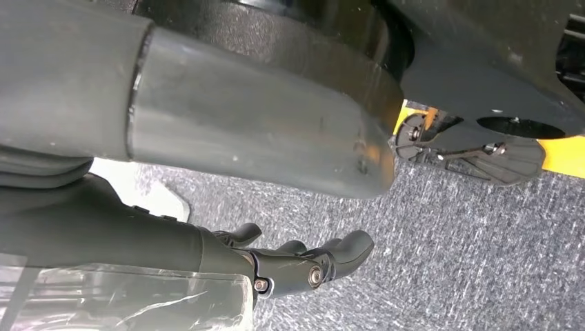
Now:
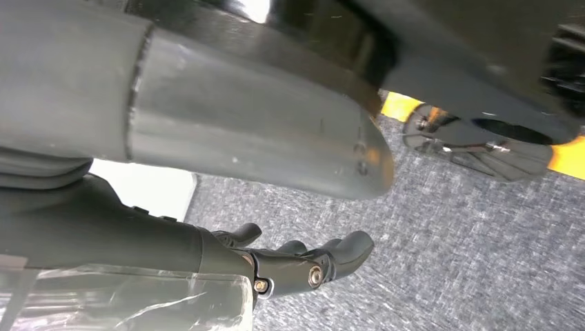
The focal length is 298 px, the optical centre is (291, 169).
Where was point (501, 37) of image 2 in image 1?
[518, 26]
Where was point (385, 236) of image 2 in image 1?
[388, 251]
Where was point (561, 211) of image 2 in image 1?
[562, 210]
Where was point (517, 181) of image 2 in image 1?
[514, 184]
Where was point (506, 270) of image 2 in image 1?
[514, 275]
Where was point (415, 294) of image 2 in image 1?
[425, 309]
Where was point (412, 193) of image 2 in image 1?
[411, 204]
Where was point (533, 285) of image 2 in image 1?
[544, 288]
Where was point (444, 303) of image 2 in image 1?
[456, 315]
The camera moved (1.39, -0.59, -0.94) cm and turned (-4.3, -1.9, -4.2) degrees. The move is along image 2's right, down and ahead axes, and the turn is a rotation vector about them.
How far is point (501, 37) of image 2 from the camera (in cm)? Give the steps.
In image 1: (518, 26)
Lens distortion: small
Without the rotation = (518, 26) rotated by (4.3, 1.9, 4.2) degrees = (555, 12)
Parallax in x = 555 - 501 = 54 px
Pixels from centre = 555 - 291 = 264 px
Depth = (focal length · move right - pixels from centre · move ahead) / parallax = (298 · 1.39 - 264 · (-0.94)) / 54 = (414.22 - (-248.16)) / 54 = 662.38 / 54 = 12.3 cm
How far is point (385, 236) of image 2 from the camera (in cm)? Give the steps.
In image 1: (388, 251)
Lens distortion: small
Without the rotation = (388, 251) rotated by (4.3, 1.9, 4.2) degrees = (392, 235)
Parallax in x = 392 - 385 = 7 px, too small to triangulate
Estimated depth ≈ 78.2 cm
